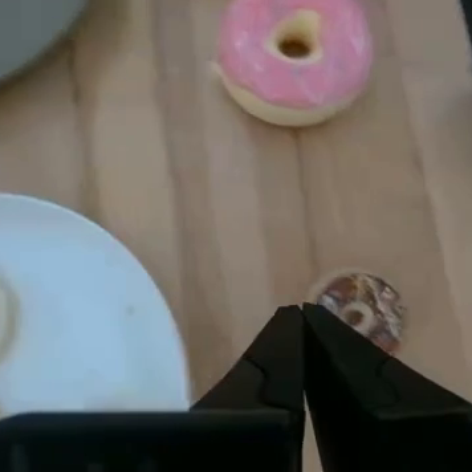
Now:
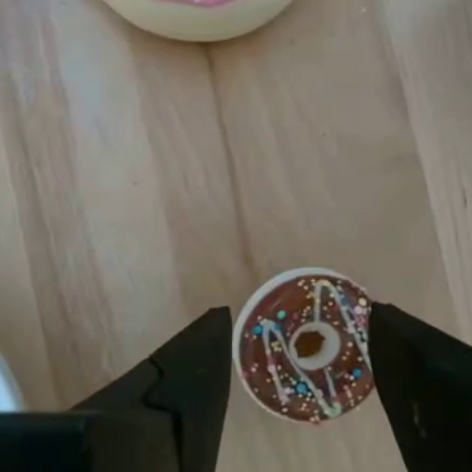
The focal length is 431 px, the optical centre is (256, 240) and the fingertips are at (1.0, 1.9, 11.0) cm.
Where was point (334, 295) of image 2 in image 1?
[370, 284]
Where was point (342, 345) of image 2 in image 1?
[374, 317]
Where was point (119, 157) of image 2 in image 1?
[237, 193]
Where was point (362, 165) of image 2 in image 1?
[391, 206]
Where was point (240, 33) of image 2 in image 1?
[315, 122]
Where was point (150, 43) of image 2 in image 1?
[260, 126]
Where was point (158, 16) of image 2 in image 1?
[265, 110]
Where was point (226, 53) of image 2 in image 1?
[307, 136]
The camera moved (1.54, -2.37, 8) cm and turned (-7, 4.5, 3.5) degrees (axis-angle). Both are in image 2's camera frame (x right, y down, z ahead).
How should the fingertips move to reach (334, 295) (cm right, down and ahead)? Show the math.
Match in image 1: (370, 284)
Lens distortion: small
Corrected for the turn = (370, 284) rotated by (7, -4.5, -3.5) degrees = (335, 225)
Shift in y = 225 - 295 = -70 px
Pixels from centre = 225 - 240 = -15 px
Depth = (focal length * move down - pixels from centre * move ahead) / shift = (431 * (-2.37) - (-15) * 8) / (-70) = (-1021.47 - (-120)) / (-70) = -901.47 / (-70) = 12.9 cm
Right of the camera = (x - centre x) * depth / focal length = (334 - 256) * 12.9 / 431 = 2.3 cm
Down from the camera = (y - centre y) * depth / focal length = (295 - 240) * 12.9 / 431 = 1.6 cm
From the fingertips = (right, down, depth) - fingertips = (2.3, 1.6, 12.9) - (1.0, 1.9, 11.0) = (1.3, -0.3, 1.9) cm
Between the fingers? no
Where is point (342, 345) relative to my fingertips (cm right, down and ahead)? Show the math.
Match in image 1: (374, 317)
Lens distortion: small
Corrected for the turn = (374, 317) rotated by (7, -4.5, -3.5) degrees = (340, 257)
Shift in y = 257 - 345 = -88 px
Pixels from centre = 257 - 240 = 17 px
Depth = (focal length * move down - pixels from centre * move ahead) / shift = (431 * (-2.37) - 17 * 8) / (-88) = (-1021.47 - 136) / (-88) = -1157.47 / (-88) = 13.2 cm
Right of the camera = (x - centre x) * depth / focal length = (342 - 256) * 13.2 / 431 = 2.6 cm
Down from the camera = (y - centre y) * depth / focal length = (345 - 240) * 13.2 / 431 = 3.2 cm
From the fingertips = (right, down, depth) - fingertips = (2.6, 3.2, 13.2) - (1.0, 1.9, 11.0) = (1.6, 1.3, 2.2) cm
Between the fingers? no
